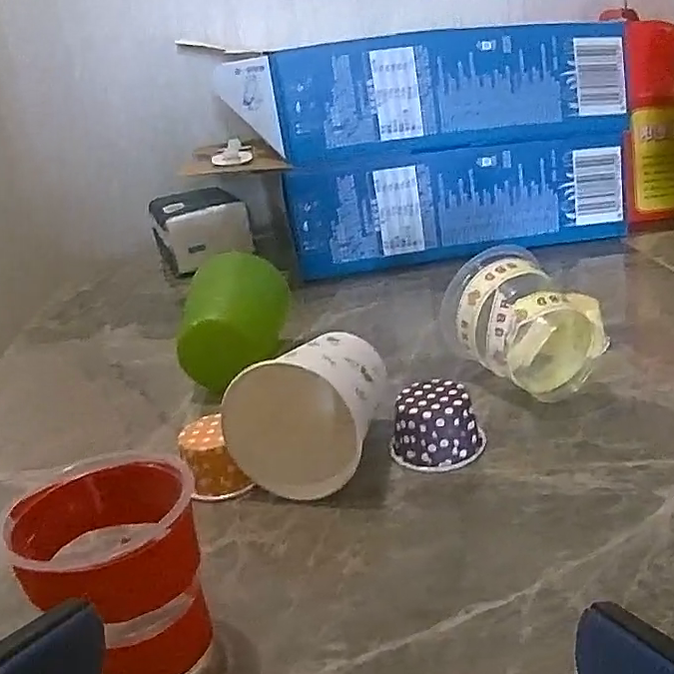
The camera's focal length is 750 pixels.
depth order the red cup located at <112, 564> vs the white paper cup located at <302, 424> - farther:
the white paper cup
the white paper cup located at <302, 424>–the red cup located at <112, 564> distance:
0.139m
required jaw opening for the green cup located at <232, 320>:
0.067m
